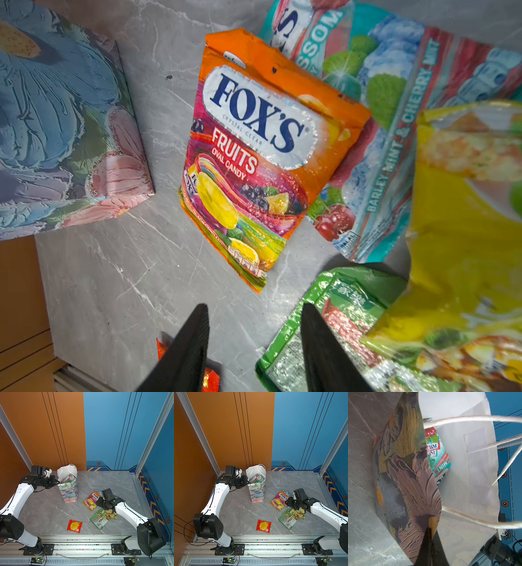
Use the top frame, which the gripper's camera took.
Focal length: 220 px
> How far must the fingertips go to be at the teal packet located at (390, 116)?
Something like 11.3 cm.
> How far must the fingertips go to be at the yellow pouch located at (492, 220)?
10.0 cm.
